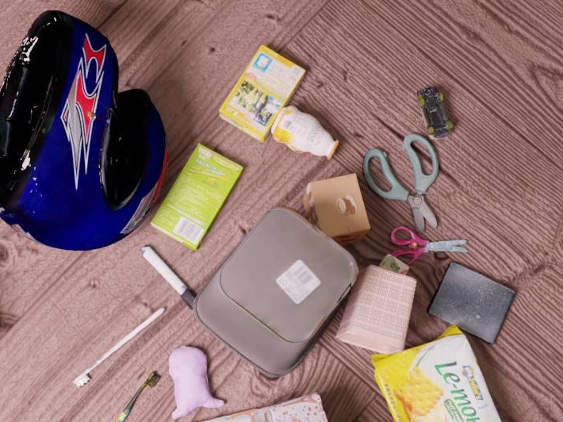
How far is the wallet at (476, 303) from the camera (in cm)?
118.5
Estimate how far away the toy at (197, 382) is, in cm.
112.5
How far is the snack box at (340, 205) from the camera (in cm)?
115.3
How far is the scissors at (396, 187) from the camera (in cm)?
120.8
